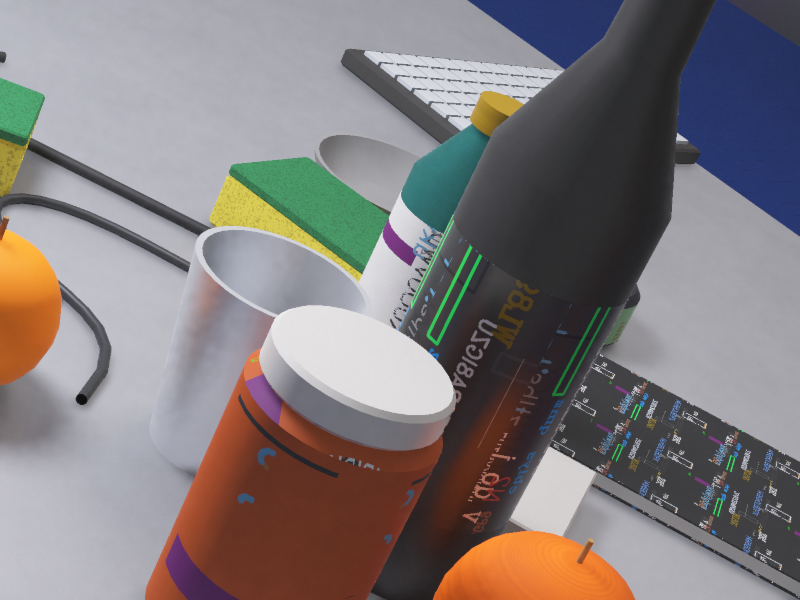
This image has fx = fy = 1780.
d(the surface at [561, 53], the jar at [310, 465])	382.8 centimetres
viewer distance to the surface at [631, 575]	82.2 centimetres
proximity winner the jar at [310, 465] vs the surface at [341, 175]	the jar at [310, 465]
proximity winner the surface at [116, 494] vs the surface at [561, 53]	the surface at [116, 494]
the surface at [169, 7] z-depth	124.7 centimetres
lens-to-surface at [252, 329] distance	70.1 centimetres
